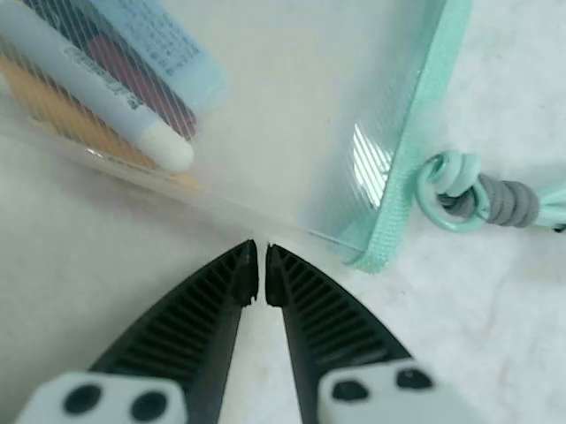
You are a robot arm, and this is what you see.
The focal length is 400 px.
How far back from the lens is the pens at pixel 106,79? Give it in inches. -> 5.1 inches
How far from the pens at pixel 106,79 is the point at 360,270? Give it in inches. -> 4.8 inches
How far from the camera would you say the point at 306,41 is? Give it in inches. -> 6.8 inches
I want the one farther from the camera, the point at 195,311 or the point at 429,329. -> the point at 429,329
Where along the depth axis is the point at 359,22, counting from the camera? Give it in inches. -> 7.1 inches
